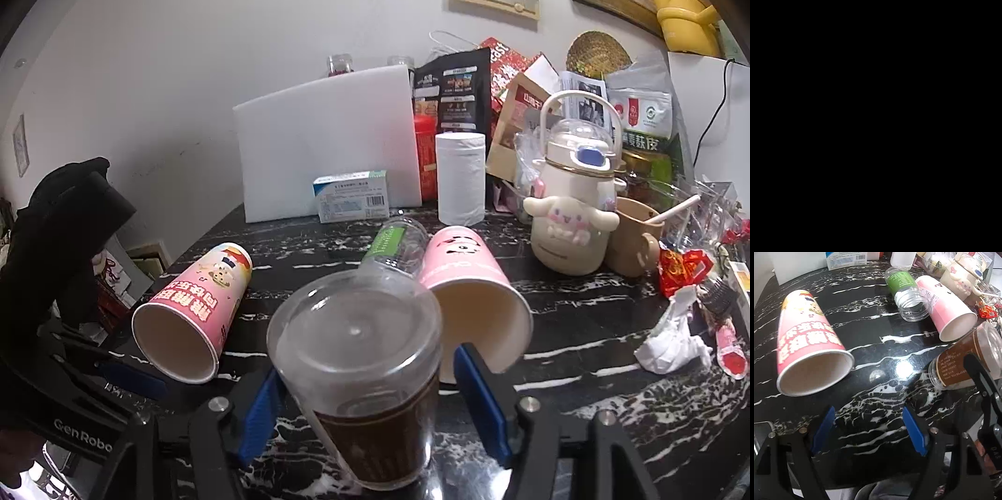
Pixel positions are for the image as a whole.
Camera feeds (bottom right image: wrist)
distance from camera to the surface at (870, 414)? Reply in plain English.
The range from the camera to the surface at (870, 414) is 156 millimeters.

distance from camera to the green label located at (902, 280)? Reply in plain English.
The range from the camera to the green label located at (902, 280) is 153 millimeters.

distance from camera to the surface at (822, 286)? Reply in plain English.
The range from the camera to the surface at (822, 286) is 198 millimeters.

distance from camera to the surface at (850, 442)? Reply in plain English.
The range from the camera to the surface at (850, 442) is 144 millimeters.

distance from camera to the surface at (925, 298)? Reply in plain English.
The range from the camera to the surface at (925, 298) is 154 millimeters.

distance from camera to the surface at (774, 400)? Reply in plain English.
The range from the camera to the surface at (774, 400) is 137 millimeters.

